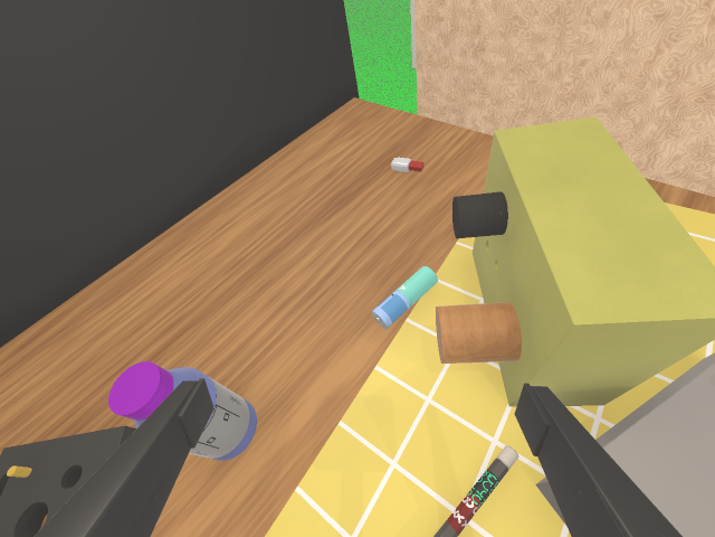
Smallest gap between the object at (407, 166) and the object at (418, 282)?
0.163 meters
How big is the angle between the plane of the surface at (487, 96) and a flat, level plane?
90 deg
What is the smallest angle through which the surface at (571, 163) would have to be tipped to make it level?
0 deg
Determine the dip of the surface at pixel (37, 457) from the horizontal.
0 deg
